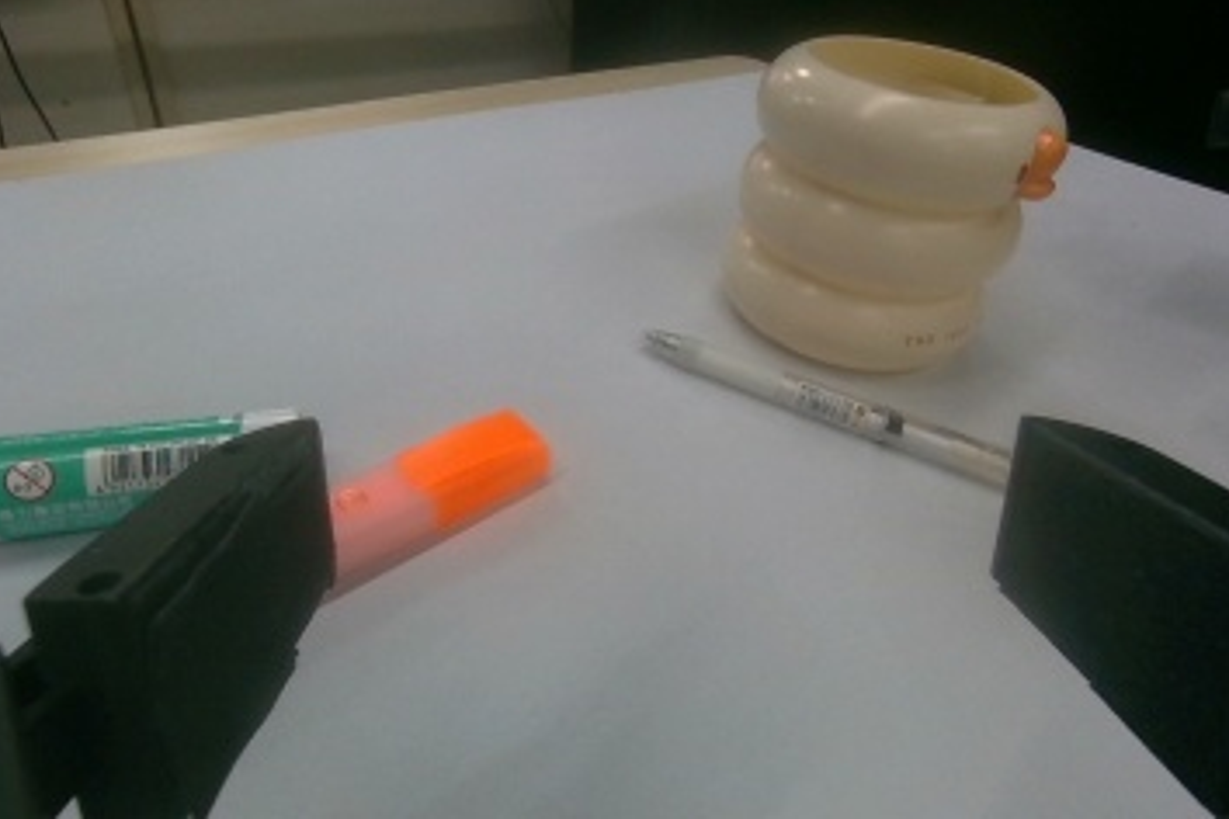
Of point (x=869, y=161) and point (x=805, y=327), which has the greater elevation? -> Point (x=869, y=161).
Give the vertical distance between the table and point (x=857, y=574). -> ~0.000 m.
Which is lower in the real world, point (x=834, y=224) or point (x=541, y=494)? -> Point (x=541, y=494).
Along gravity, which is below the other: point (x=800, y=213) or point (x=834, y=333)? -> Point (x=834, y=333).
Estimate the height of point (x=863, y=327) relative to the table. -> ~0.023 m.
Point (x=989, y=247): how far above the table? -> ~0.056 m.
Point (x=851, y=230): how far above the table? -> ~0.056 m.
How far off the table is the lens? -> ~0.161 m.
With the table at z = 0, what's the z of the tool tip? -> ~0.085 m.
